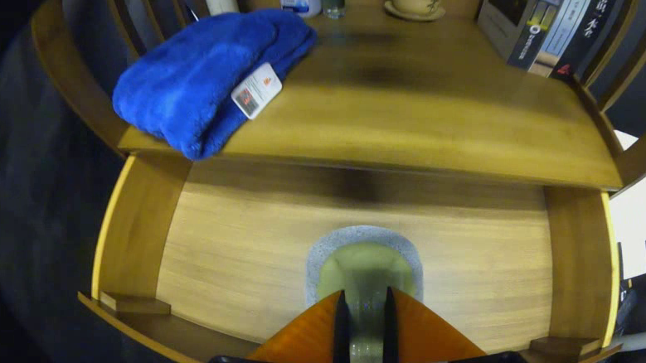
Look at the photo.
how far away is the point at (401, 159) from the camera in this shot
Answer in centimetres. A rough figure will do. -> Roughly 20 cm from the viewpoint.
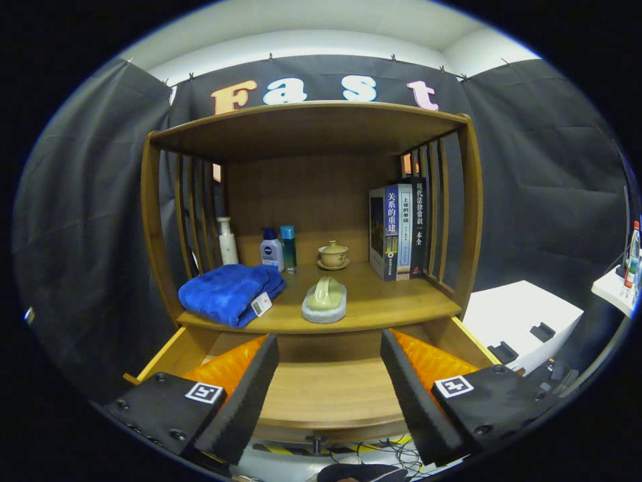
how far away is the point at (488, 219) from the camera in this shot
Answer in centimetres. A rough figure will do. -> Roughly 103 cm from the viewpoint.
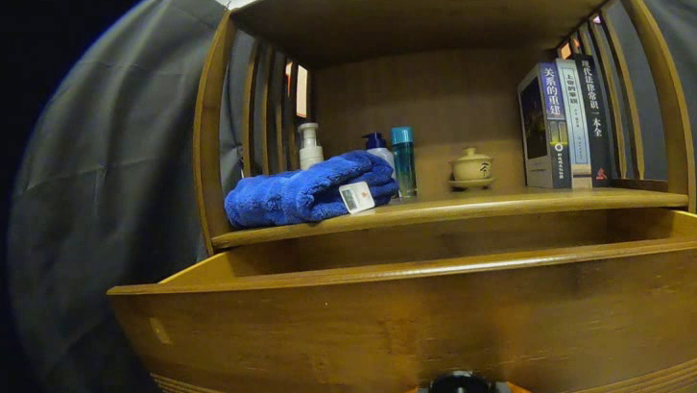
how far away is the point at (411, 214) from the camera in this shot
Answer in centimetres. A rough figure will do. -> Roughly 29 cm from the viewpoint.
